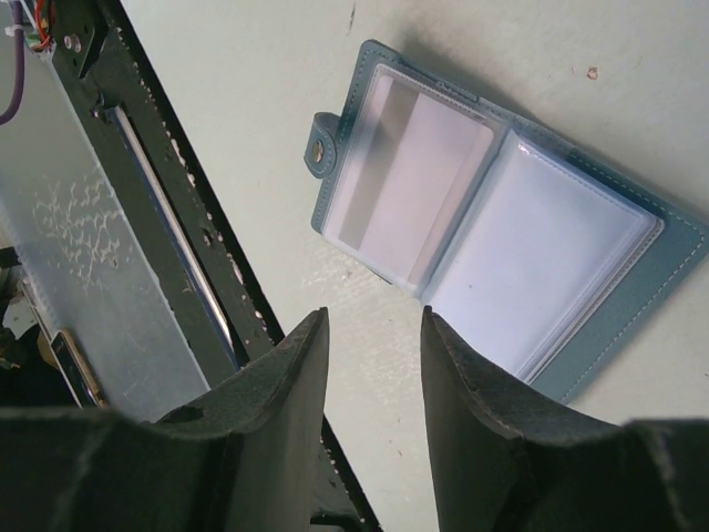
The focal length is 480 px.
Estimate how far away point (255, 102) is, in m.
0.29
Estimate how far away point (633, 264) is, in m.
0.17
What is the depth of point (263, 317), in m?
0.35
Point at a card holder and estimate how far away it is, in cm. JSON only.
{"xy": [520, 237], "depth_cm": 19.4}
